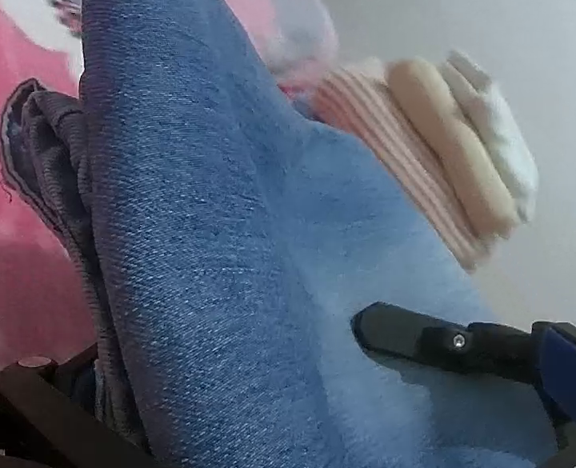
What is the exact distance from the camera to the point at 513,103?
161.8cm

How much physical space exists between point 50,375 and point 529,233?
1.623m

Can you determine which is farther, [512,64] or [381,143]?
[512,64]

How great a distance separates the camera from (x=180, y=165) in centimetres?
9.7

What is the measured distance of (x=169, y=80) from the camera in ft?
0.343

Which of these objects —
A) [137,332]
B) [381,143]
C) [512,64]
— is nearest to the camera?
[137,332]

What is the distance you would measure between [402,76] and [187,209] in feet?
2.084

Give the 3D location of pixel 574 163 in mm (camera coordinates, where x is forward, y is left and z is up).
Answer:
(1527, -796, 189)

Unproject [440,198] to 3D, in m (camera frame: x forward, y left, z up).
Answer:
(0.651, -0.169, 0.038)

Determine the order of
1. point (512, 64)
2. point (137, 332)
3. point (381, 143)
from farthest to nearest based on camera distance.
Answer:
1. point (512, 64)
2. point (381, 143)
3. point (137, 332)

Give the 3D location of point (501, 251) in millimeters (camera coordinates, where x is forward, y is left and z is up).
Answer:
(1586, -587, -54)

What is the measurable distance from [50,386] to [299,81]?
0.833 meters

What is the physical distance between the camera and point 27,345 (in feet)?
0.745

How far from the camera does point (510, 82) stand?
1629 millimetres

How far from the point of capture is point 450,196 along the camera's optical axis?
25.70 inches

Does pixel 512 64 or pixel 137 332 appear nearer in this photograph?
pixel 137 332

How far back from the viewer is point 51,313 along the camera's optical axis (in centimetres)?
24.9

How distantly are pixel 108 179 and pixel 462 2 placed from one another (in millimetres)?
1859

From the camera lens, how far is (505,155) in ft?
2.202

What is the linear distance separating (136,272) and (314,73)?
2.811 ft

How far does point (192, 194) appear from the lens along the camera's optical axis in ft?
0.317

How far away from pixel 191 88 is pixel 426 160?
1.936 ft
